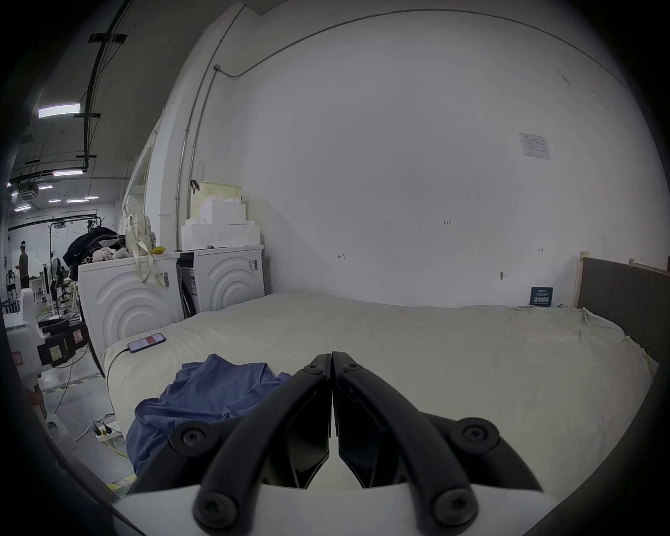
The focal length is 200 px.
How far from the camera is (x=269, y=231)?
4.933 ft

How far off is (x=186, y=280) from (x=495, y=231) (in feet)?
5.734

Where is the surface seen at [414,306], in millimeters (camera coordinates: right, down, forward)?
(433, 212, 1028)

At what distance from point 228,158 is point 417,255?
198.5cm

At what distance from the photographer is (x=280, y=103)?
1.312 meters

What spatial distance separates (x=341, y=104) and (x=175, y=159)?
159.9cm

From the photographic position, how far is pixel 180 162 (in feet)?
4.448

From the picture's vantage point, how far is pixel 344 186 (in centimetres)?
118.3

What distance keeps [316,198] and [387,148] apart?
0.568 m

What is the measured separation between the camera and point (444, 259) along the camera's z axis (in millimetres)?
986

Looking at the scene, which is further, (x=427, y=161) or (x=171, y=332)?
(x=427, y=161)

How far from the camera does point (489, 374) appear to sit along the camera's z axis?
14.62 inches

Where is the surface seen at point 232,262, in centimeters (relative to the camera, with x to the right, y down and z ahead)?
(-65.0, -3.5, 115.3)

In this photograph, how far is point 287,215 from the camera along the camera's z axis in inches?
55.37

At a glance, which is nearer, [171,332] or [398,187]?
[171,332]

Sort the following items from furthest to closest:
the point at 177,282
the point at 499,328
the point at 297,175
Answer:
the point at 297,175 → the point at 177,282 → the point at 499,328

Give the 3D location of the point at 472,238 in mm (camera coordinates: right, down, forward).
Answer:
(742, -162, 902)

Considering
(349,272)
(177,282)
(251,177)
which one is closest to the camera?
(177,282)

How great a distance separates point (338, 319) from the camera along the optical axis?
0.862 metres

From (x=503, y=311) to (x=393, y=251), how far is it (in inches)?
27.72

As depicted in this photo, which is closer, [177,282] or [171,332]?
[171,332]

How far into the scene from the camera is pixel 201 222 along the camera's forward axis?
3.347ft

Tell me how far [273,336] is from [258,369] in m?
0.216
